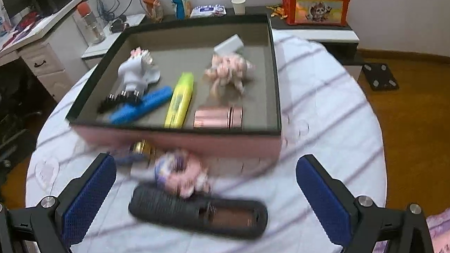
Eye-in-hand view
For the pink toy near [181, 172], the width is 0.053 m.
